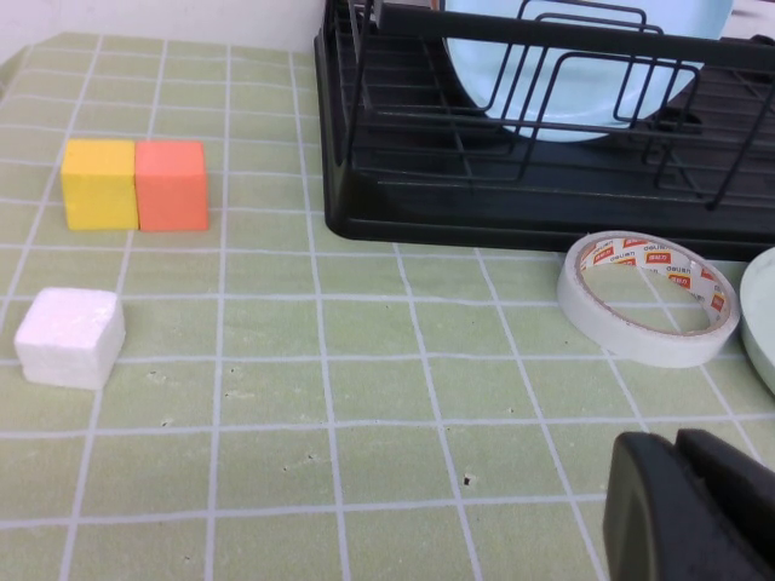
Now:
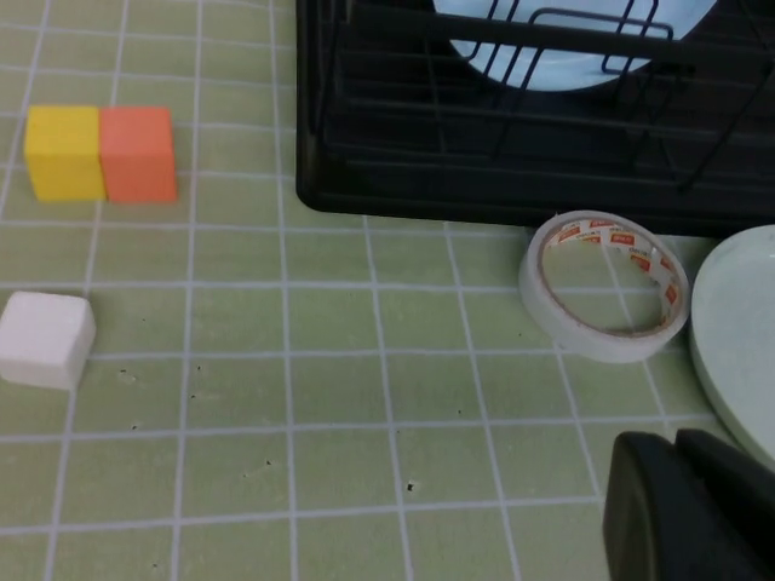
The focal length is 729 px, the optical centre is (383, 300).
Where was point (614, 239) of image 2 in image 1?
[649, 259]
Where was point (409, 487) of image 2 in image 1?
[466, 481]
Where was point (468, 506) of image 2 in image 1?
[533, 500]
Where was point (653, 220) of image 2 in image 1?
[685, 243]
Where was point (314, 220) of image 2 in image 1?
[344, 247]
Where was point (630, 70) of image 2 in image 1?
[639, 118]
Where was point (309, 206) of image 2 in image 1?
[339, 235]
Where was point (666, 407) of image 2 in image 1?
[733, 407]
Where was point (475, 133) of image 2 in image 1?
[499, 168]
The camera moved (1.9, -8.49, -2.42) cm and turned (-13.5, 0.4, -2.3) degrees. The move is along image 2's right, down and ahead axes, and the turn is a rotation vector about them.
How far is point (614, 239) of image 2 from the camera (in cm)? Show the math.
Same point in image 1: (649, 259)
Lens distortion: small
Corrected for the turn = (649, 259) rotated by (13.5, -0.4, 2.3) degrees = (659, 93)
Disparity in y = 93 - 239 = -146 px
Pixels from centre = 93 - 300 = -207 px
Depth = (focal length * move down - pixels from centre * move ahead) / disparity = (729 * (-8.49) - (-207) * (-2.42)) / (-146) = (-6189.21 - 500.94) / (-146) = -6690.15 / (-146) = 45.8 cm
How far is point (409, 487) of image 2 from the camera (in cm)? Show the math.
Same point in image 1: (466, 481)
Lens distortion: small
Corrected for the turn = (466, 481) rotated by (13.5, -0.4, 2.3) degrees = (455, 309)
Disparity in y = 309 - 487 = -178 px
Pixels from centre = 309 - 300 = 9 px
Depth = (focal length * move down - pixels from centre * move ahead) / disparity = (729 * (-8.49) - 9 * (-2.42)) / (-178) = (-6189.21 - (-21.78)) / (-178) = -6167.43 / (-178) = 34.6 cm
